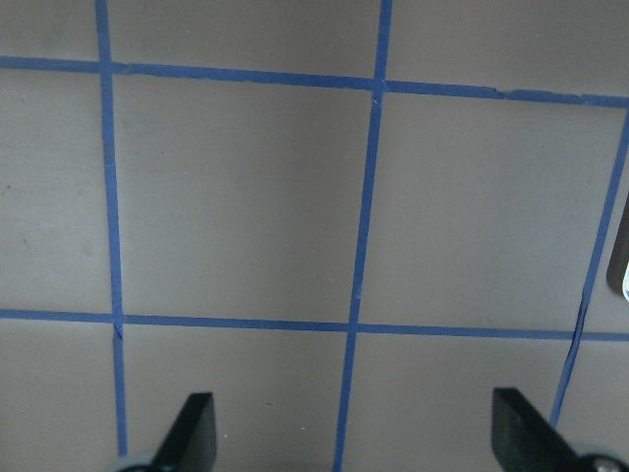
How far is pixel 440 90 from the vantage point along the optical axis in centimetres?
41.0

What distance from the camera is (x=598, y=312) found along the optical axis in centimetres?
48.0

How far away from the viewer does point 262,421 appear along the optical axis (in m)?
0.503

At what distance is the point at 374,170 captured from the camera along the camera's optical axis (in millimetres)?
428

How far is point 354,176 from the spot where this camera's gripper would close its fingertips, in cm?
29.3

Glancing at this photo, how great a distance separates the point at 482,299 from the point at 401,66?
0.244m

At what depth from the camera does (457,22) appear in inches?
15.51

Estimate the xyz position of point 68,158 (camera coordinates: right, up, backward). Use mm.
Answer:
(-225, 70, -413)

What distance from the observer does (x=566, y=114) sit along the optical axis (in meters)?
0.420

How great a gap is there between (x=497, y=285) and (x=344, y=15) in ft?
0.978

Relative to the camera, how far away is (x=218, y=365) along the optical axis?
0.480 metres

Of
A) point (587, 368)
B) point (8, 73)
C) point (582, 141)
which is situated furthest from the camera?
point (587, 368)

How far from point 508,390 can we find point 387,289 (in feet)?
1.062

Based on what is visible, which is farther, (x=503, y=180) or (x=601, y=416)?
(x=601, y=416)

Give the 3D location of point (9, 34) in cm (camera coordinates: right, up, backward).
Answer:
(-25.9, 17.0, -38.2)

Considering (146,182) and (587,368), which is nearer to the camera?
(146,182)

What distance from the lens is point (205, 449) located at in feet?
0.438

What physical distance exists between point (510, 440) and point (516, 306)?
376mm

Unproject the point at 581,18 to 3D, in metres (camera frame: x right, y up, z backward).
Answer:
(0.231, 0.190, -0.397)

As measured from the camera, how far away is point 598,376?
50.3 cm

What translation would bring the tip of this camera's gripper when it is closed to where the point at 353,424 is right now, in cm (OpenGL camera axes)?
(2.9, -15.2, -34.8)

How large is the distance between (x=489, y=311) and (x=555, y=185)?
0.462 ft

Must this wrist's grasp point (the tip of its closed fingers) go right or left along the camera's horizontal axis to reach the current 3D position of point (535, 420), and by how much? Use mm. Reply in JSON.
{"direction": "right", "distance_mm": 47}

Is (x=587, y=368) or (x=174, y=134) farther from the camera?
(x=587, y=368)

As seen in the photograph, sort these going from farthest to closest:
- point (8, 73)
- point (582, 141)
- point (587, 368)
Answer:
point (587, 368)
point (582, 141)
point (8, 73)

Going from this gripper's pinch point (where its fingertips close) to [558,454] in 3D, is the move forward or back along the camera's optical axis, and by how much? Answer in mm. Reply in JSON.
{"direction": "back", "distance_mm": 51}

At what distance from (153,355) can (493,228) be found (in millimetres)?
368
